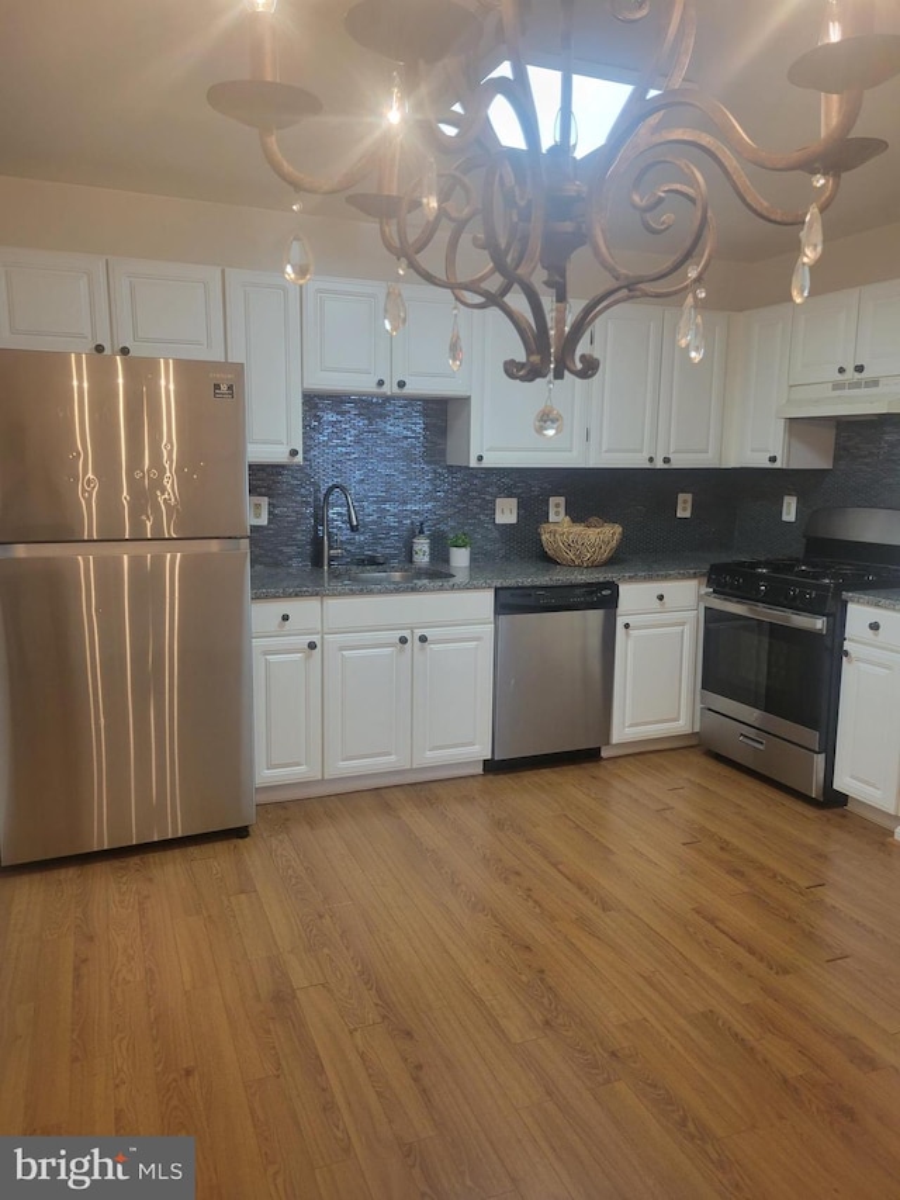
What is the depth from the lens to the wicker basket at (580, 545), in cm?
396.9
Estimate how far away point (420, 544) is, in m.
3.939
